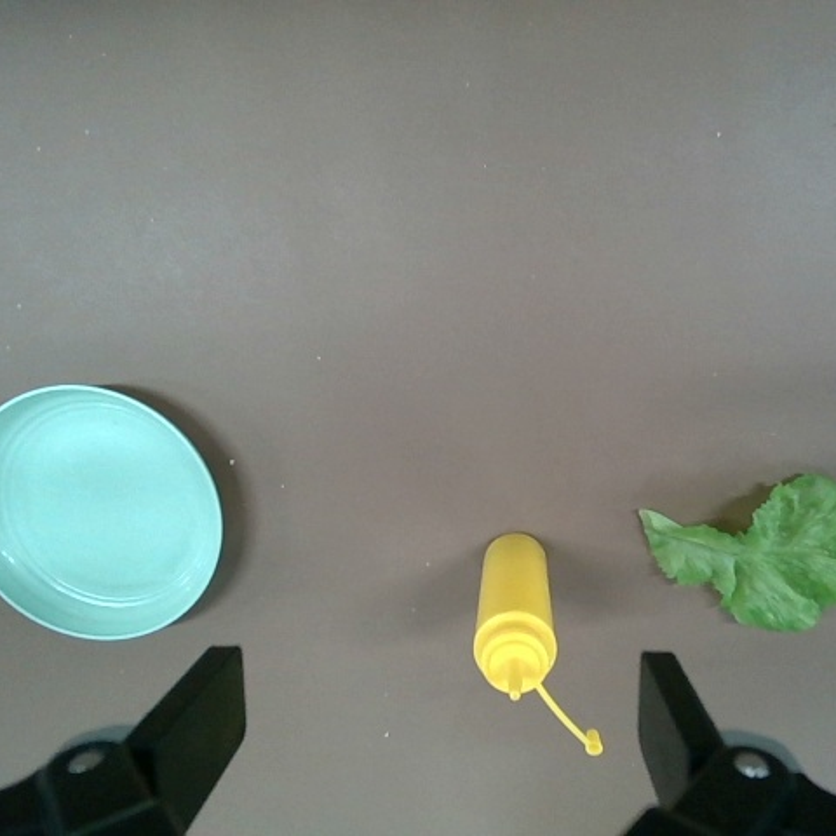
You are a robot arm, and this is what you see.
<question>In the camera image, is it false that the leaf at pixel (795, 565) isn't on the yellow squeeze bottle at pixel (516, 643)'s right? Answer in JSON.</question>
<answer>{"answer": "yes"}</answer>
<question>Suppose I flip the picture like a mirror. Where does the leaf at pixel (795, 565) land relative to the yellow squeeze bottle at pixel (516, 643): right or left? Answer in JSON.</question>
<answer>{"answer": "left"}</answer>
